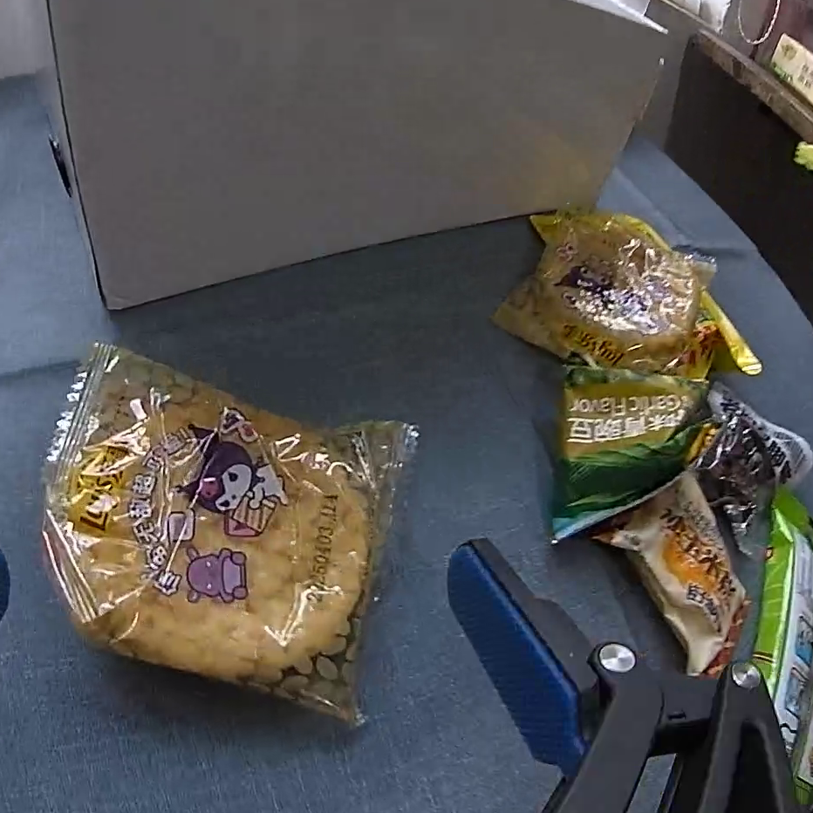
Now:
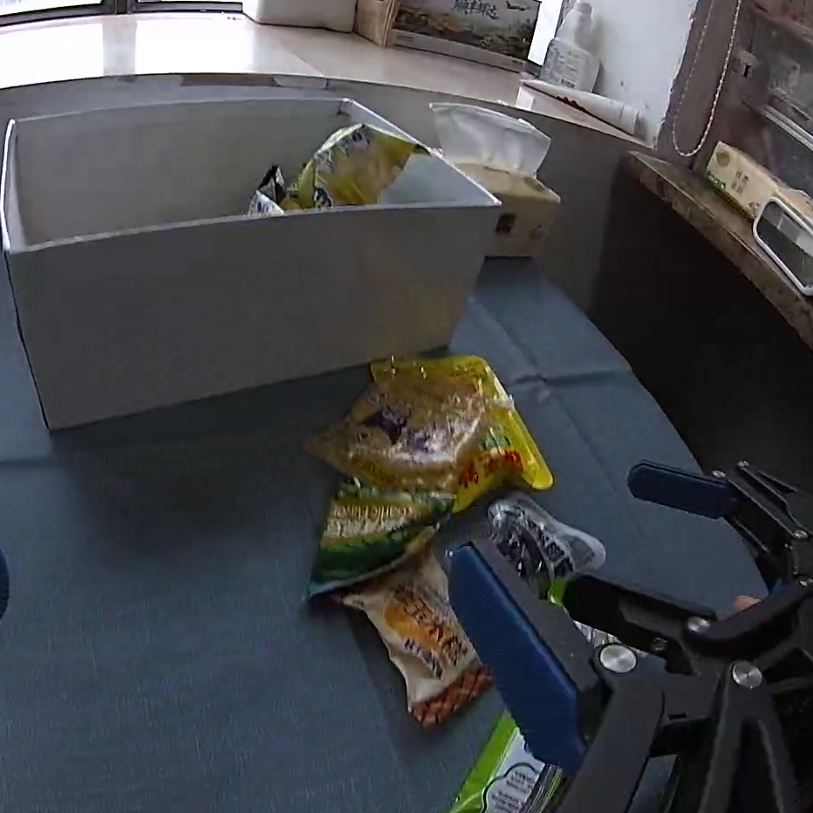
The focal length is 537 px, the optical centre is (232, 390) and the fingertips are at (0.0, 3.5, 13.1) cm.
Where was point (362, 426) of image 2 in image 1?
[562, 287]
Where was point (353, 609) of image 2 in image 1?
[622, 551]
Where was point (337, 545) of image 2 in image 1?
[597, 456]
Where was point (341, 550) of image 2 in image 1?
[608, 463]
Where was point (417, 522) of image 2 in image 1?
[693, 416]
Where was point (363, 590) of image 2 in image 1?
[629, 521]
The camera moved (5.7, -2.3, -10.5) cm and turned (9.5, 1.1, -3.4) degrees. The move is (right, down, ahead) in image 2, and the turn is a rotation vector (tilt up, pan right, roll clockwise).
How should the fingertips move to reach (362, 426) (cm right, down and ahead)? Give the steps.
Same point in image 1: (562, 287)
Lens distortion: too large to triangulate
Depth ≈ 29.3 cm
Right of the camera = (x - centre x) · depth / focal length = (362 - 232) · 29.3 / 537 = 7.1 cm
Down from the camera = (y - centre y) · depth / focal length = (426 - 390) · 29.3 / 537 = 2.0 cm
From the fingertips = (right, down, depth) - fingertips = (7.1, 2.0, 29.3) - (0.0, 3.5, 13.1) = (7.1, -1.5, 16.2) cm
Would the fingertips close on that exact spot? no
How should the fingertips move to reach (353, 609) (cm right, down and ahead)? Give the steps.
Same point in image 1: (622, 551)
Lens distortion: too large to triangulate
Depth ≈ 23.6 cm
Right of the camera ≈ 5.7 cm
Down from the camera ≈ 10.5 cm
From the fingertips = (right, down, depth) - fingertips = (5.7, 10.5, 23.6) - (0.0, 3.5, 13.1) = (5.7, 7.0, 10.5) cm
Would the fingertips close on that exact spot? no
